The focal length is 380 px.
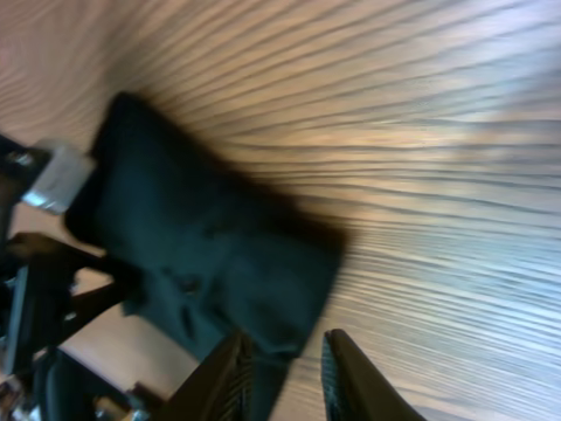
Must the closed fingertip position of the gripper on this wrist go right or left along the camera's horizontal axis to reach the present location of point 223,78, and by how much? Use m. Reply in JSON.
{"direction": "left", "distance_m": 0.035}

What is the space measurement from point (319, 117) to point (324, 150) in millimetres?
18

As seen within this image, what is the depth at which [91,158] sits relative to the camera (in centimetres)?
30.2

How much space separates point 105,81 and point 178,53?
99mm

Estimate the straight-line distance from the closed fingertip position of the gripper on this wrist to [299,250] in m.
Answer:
0.12

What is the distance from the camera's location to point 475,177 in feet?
0.53

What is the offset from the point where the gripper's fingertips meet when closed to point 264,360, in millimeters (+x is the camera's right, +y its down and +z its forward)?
(-12, 75, 181)

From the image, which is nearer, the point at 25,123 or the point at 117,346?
the point at 25,123

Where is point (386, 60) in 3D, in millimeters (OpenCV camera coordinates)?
(47, -66, 166)

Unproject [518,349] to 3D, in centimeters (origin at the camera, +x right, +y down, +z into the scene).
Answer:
(11.6, 6.7, 18.2)

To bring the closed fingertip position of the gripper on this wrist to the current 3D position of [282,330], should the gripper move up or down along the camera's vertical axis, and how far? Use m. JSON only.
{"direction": "down", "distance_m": 0.043}

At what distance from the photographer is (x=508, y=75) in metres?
0.14

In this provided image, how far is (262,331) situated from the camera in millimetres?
251

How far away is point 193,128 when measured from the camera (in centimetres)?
26.3

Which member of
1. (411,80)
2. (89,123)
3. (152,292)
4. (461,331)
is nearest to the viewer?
(411,80)

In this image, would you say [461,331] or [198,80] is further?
[198,80]

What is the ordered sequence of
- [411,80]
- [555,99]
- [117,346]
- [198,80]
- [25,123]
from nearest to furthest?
[555,99] → [411,80] → [198,80] → [25,123] → [117,346]

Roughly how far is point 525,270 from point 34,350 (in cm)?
25.8

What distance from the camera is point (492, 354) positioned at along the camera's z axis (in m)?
0.19

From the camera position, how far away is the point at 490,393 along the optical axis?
0.20 m

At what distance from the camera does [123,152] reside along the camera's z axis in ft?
0.91

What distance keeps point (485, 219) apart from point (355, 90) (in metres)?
0.08

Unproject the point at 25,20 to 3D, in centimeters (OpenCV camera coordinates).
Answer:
(-23.4, -17.4, 34.7)

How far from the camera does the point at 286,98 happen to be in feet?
0.68

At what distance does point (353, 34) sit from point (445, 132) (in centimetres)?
6.0

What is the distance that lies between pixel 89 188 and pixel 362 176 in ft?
0.69

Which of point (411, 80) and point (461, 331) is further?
point (461, 331)
